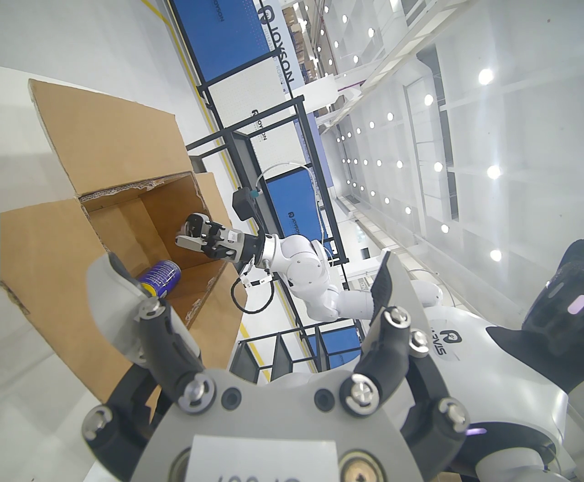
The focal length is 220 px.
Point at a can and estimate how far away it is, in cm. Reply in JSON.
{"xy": [163, 276], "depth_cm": 45.1}
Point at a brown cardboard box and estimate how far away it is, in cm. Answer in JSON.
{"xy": [124, 159], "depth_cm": 29.9}
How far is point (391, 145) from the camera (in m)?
5.299
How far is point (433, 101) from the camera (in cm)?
401.6
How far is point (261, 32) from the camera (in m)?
2.518
